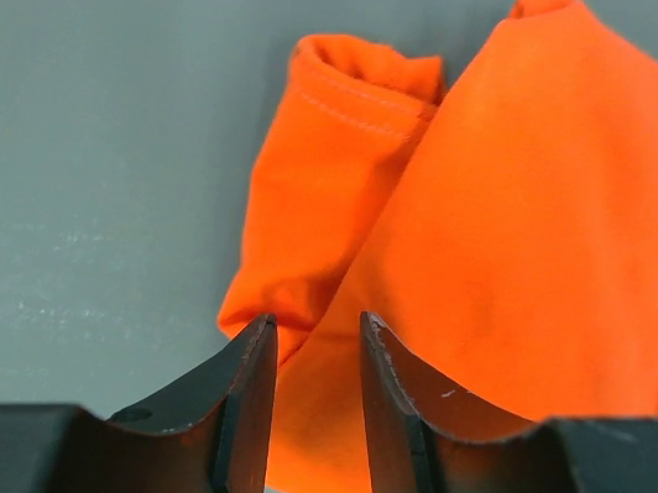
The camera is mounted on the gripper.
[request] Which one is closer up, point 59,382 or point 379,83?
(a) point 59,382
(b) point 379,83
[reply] (b) point 379,83
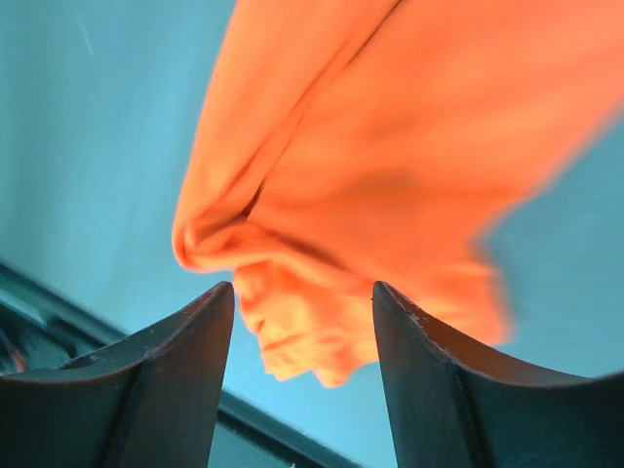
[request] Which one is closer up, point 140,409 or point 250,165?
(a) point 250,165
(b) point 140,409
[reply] (b) point 140,409
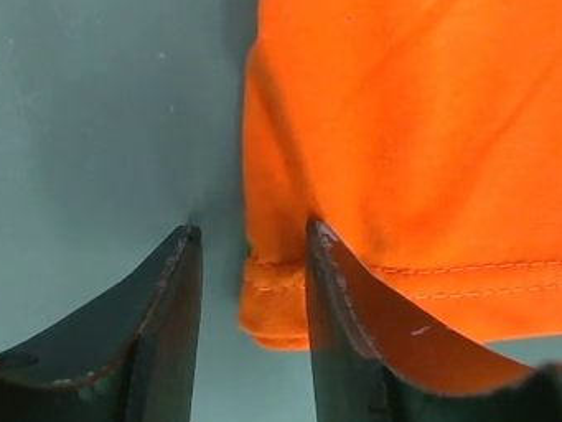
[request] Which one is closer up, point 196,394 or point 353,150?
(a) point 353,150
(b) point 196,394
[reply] (a) point 353,150
